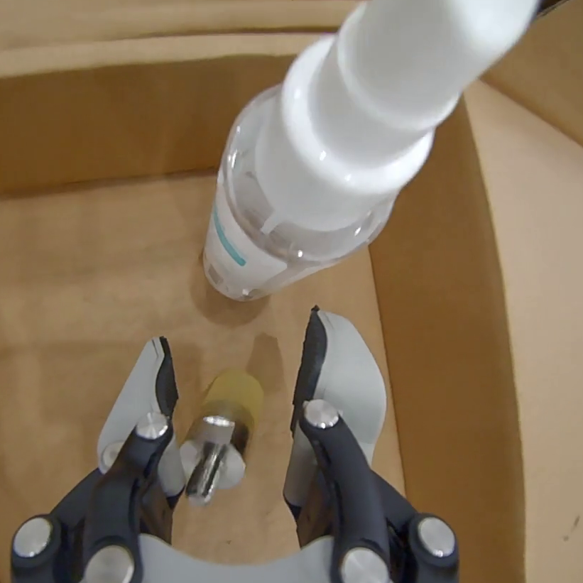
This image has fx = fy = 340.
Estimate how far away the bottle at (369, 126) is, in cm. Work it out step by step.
Physical span ≈ 2.6 cm
Opposite edges: (290, 69), (422, 164)
Span in the image = sqrt((422 - 290)^2 + (164 - 69)^2) = 163 px
Distance = focal length * physical span / span in the image = 340 * 2.6 / 163 = 5.4 cm
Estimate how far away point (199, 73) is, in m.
0.105
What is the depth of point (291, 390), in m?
0.173
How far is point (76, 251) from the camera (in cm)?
15.6
